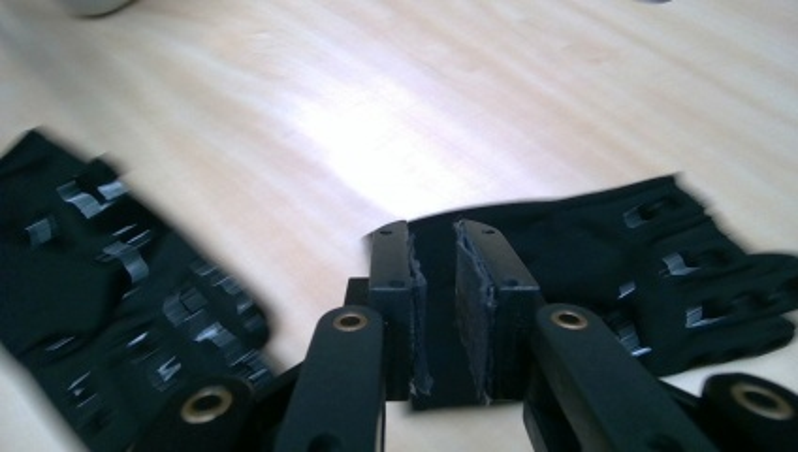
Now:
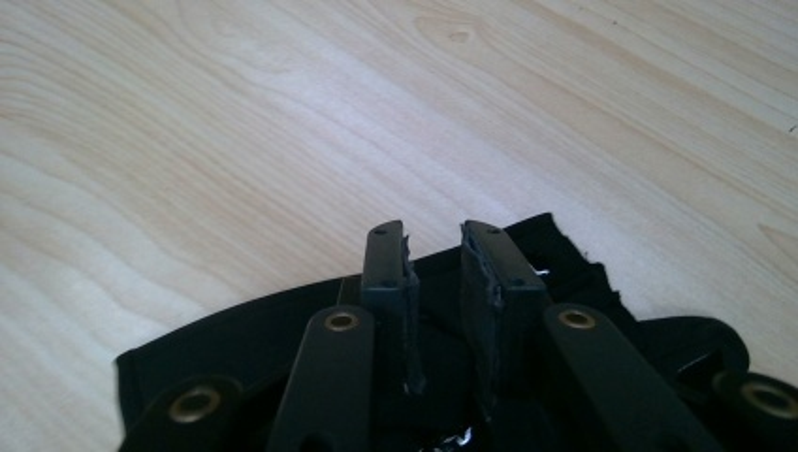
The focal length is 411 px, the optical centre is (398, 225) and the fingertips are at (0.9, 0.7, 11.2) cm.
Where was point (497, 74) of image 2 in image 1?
[626, 88]
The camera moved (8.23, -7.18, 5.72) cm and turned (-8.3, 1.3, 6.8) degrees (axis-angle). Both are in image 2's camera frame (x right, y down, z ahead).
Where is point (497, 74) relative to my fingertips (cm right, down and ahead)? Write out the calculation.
Match in image 1: (626, 88)
Lens distortion: small
Without the rotation = (626, 88) rotated by (8.3, -1.3, -6.8) degrees = (606, -7)
Disparity in x = 606 − 497 = 109 px
Pixels from centre = 606 − 398 = 208 px
Depth = (focal length × move right − pixels from centre × move ahead) / disparity = (411 × 8.23 − 208 × 5.72) / 109 = (3382.53 − 1189.76) / 109 = 2192.77 / 109 = 20.1 cm
Right of the camera = (x − centre x) × depth / focal length = (497 − 398) × 20.1 / 411 = 4.8 cm
Down from the camera = (y − centre y) × depth / focal length = (74 − 225) × 20.1 / 411 = -7.4 cm
From the fingertips = (right, down, depth) − fingertips = (4.8, -7.4, 20.1) − (0.9, 0.7, 11.2) = (3.9, -8.1, 8.9) cm
Between the fingers? no
